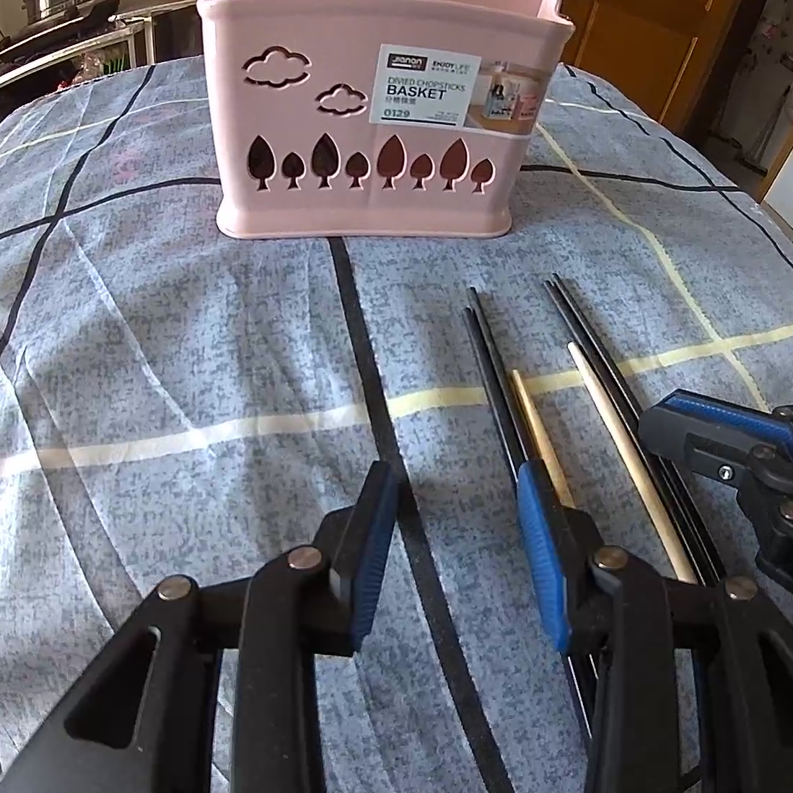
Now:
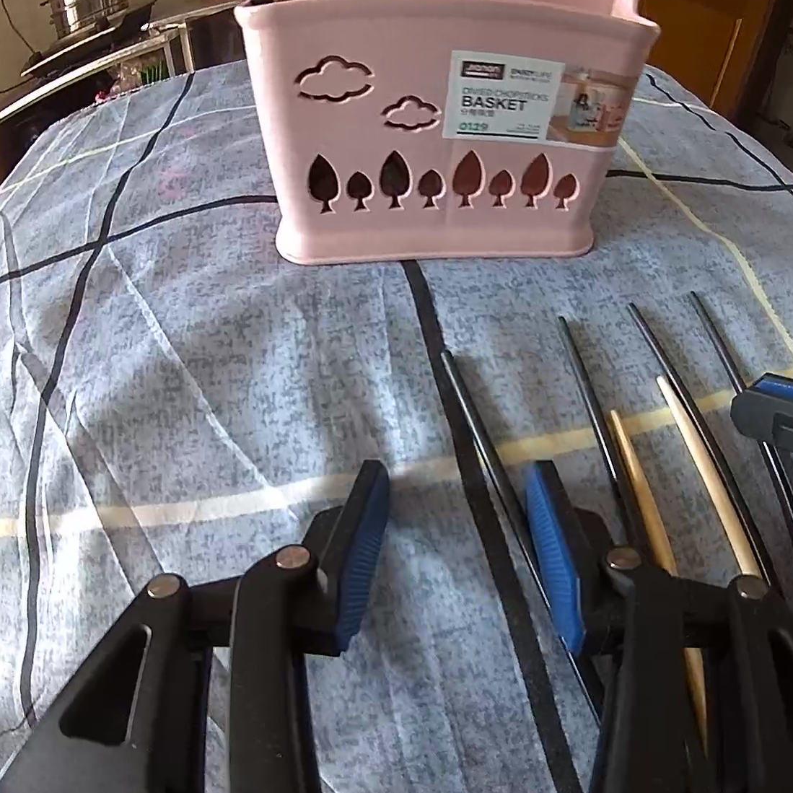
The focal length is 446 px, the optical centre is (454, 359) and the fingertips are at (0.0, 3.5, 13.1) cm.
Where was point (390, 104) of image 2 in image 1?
[324, 91]
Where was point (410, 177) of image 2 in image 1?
[339, 158]
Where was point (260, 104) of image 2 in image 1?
[211, 89]
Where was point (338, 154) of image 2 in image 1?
[276, 135]
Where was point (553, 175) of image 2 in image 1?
[470, 160]
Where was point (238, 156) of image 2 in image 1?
[189, 143]
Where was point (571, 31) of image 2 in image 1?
[489, 28]
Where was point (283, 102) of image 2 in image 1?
[230, 87]
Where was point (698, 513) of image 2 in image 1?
[603, 468]
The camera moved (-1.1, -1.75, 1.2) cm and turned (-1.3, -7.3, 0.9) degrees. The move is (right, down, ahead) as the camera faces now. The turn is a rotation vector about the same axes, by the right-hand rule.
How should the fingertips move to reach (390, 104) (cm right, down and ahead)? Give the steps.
In image 1: (324, 91)
Lens distortion: too large to triangulate
Depth ≈ 13.1 cm
Right of the camera ≈ -2.1 cm
Down from the camera ≈ -8.6 cm
Offset = (right, down, depth) - fingertips = (-2.1, -8.6, 13.1) - (0.0, 3.5, 13.1) = (-2.1, -12.1, 0.0) cm
Between the fingers? no
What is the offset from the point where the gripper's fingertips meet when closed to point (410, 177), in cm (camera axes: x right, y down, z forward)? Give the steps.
In image 1: (339, 158)
Lens distortion: too large to triangulate
Depth ≈ 15.8 cm
Right of the camera ≈ -1.6 cm
Down from the camera ≈ -6.9 cm
Offset = (right, down, depth) - fingertips = (-1.6, -6.9, 15.8) - (0.0, 3.5, 13.1) = (-1.6, -10.4, 2.7) cm
Between the fingers? no
